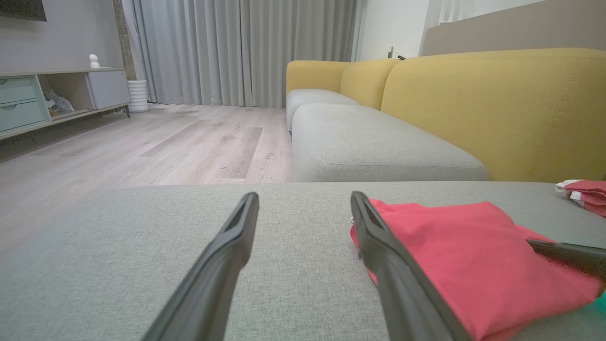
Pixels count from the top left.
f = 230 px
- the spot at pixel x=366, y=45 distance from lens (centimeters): 271.4
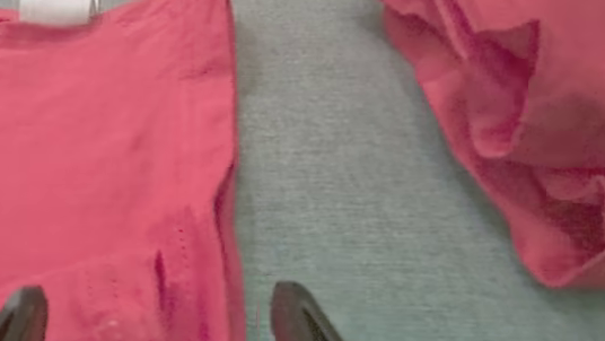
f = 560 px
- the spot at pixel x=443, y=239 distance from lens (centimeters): 15.4
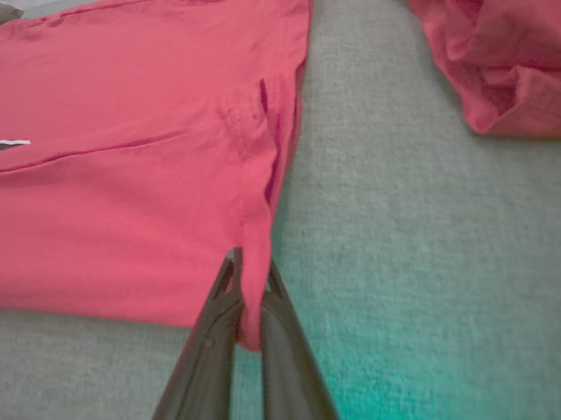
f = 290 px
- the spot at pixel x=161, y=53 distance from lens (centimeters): 17.4
